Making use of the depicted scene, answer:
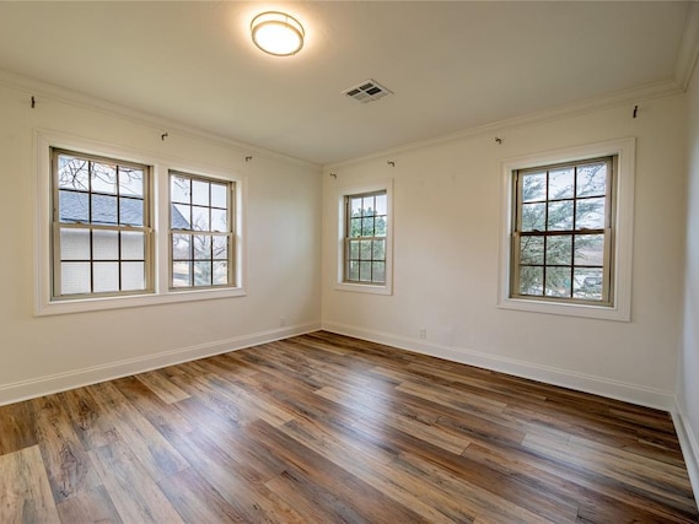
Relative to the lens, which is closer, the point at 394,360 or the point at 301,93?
the point at 301,93

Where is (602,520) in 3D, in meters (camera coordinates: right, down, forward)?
(1.22, 1.26, 1.61)

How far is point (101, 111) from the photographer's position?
302cm

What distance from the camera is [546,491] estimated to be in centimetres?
179

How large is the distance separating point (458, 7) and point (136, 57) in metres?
2.26

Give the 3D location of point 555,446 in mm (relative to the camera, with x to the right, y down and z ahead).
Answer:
(1383, 1240, 2218)

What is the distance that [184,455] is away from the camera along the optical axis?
1982 millimetres

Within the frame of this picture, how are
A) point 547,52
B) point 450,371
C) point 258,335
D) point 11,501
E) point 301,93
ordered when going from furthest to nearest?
point 258,335, point 450,371, point 301,93, point 547,52, point 11,501

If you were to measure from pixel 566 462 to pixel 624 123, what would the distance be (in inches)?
111

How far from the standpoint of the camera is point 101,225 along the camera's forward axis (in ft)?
10.2

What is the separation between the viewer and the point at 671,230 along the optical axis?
8.98 feet

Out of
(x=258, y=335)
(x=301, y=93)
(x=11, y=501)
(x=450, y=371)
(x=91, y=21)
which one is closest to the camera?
(x=11, y=501)

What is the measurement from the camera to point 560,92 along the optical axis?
290cm

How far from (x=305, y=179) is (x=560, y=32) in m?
3.57

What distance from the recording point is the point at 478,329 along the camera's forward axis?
12.3 feet

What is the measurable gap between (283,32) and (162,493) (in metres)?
2.74

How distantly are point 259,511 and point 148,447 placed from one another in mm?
987

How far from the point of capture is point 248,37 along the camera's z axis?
7.03 feet

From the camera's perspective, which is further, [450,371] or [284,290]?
[284,290]

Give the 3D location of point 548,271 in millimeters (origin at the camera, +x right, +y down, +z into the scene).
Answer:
(2061, 103, 3426)

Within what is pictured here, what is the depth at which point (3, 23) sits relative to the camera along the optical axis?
2003 mm

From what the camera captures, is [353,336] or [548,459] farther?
[353,336]

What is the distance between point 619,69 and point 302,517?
370cm
